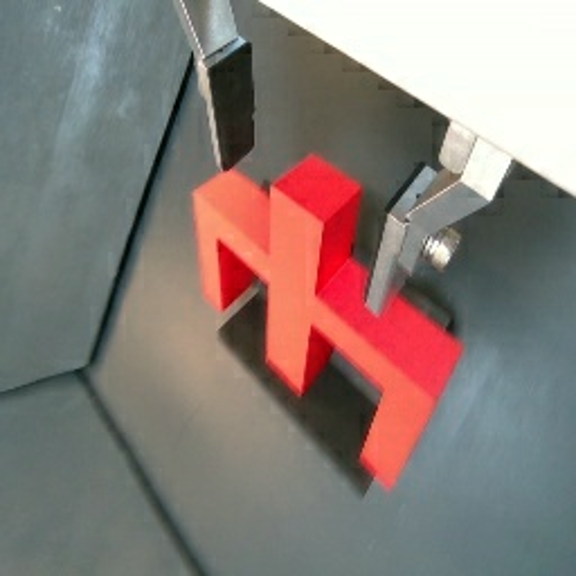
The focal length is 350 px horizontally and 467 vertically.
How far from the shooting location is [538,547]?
18.1cm

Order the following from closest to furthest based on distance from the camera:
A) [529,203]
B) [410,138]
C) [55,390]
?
[529,203]
[410,138]
[55,390]

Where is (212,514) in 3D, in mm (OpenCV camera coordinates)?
(-56, 138, 284)

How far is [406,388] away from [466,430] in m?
0.078

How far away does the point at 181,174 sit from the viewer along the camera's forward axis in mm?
315

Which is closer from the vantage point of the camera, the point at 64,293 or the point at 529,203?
the point at 529,203

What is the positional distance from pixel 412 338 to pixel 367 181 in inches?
4.04

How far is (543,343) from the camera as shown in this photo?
7.24 inches

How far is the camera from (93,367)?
36.7 centimetres

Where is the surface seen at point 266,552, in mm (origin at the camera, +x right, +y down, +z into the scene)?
(-11, 148, 259)

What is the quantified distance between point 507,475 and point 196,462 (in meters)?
0.223

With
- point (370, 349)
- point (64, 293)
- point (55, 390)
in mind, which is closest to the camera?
point (370, 349)

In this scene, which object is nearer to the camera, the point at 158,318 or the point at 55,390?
the point at 158,318

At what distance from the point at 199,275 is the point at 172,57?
0.473ft

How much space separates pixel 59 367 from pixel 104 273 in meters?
0.090

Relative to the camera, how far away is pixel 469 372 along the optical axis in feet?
0.656

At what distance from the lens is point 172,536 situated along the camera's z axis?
0.296 metres

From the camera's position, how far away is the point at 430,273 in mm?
212

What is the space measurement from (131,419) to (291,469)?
17.2 cm

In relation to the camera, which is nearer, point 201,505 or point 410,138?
point 410,138

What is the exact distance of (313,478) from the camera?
0.798 ft

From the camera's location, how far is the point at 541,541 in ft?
0.594

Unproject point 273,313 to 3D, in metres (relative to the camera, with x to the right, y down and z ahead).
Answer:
(-0.005, 0.011, 0.202)
